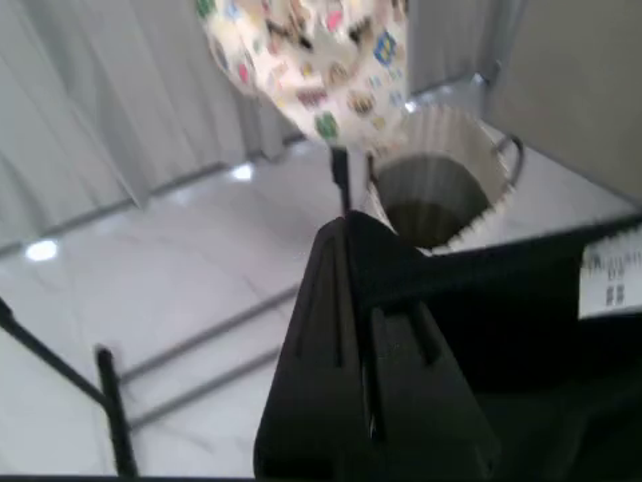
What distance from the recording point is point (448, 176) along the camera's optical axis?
48.97 inches

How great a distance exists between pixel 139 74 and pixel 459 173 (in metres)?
1.06

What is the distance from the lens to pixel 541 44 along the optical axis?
1.52m

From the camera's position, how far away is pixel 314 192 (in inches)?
64.34

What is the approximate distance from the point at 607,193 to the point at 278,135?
3.961 ft

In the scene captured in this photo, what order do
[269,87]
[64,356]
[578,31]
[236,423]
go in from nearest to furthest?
[269,87] → [236,423] → [64,356] → [578,31]

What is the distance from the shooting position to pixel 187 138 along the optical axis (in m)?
1.63

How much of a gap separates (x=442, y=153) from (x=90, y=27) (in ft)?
3.56

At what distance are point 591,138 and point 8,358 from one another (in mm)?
1993

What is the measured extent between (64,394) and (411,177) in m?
1.14

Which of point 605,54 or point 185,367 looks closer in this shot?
point 185,367

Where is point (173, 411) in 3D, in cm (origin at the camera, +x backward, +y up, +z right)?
(-109.7, -43.8, -37.9)

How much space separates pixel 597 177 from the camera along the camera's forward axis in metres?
1.54

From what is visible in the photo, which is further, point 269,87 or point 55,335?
point 55,335

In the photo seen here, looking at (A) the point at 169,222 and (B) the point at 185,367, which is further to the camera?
(A) the point at 169,222

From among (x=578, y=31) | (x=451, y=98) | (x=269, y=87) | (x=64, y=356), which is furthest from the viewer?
(x=451, y=98)

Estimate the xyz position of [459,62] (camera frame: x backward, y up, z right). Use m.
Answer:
(-2.062, 0.847, 0.656)

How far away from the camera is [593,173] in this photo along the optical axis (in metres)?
1.54

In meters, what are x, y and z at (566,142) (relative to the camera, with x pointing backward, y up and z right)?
(-1.584, 0.357, 0.891)

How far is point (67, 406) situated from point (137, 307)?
0.33 meters

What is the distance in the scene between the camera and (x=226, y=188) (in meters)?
1.69

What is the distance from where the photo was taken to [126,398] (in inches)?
44.55

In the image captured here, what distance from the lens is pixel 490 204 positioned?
3.484 feet
